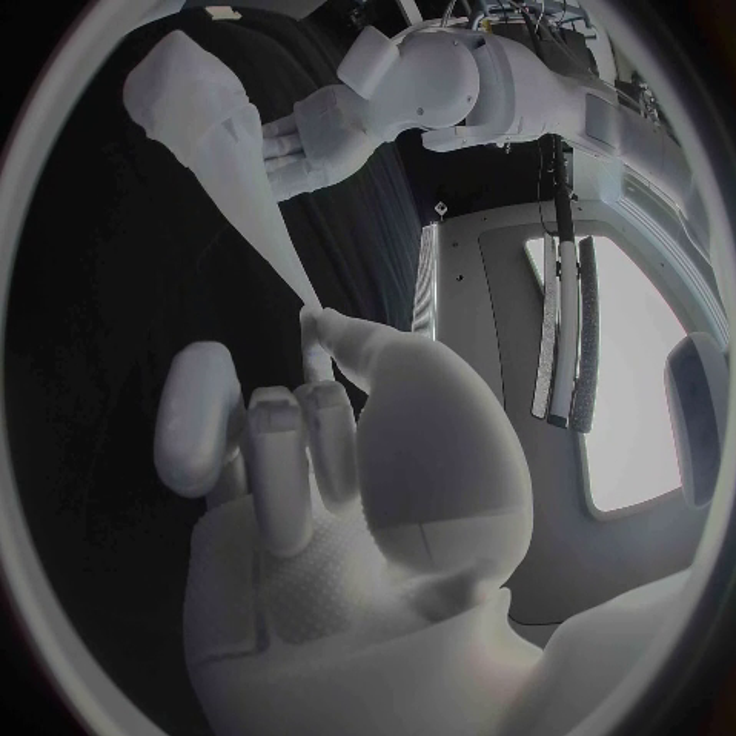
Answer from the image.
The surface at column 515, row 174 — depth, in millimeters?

around 1724 millimeters

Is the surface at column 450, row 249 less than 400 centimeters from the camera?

yes

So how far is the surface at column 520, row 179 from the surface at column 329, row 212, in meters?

around 2.56 meters

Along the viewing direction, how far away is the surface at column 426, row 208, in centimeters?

around 251 centimeters

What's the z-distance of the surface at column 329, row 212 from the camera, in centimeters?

around 80 centimeters

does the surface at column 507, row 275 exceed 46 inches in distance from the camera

yes

